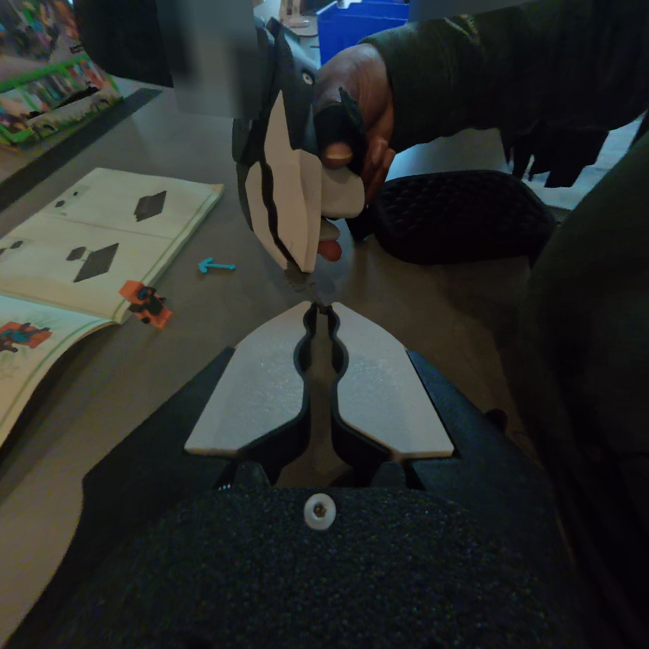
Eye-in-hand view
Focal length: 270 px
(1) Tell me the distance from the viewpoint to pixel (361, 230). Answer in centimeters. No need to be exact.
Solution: 28 centimeters.
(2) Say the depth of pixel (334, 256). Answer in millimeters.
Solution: 182 millimeters.
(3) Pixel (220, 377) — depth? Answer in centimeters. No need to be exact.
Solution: 8 centimeters.
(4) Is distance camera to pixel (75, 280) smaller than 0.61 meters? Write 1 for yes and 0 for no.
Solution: 1
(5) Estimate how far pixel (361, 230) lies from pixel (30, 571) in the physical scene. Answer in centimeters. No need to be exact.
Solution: 33 centimeters.
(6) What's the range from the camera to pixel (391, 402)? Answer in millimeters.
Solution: 76 millimeters.
